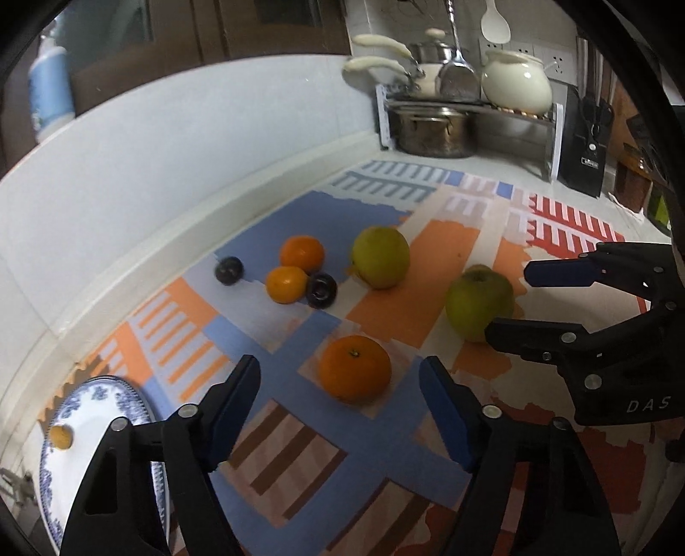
The distance from the camera to the big yellow-green fruit near (x=379, y=249) is eight inches.
The big yellow-green fruit near (x=379, y=249) is roughly two inches across.
From the lens, the metal pot near (x=439, y=132) is about seventeen inches away.
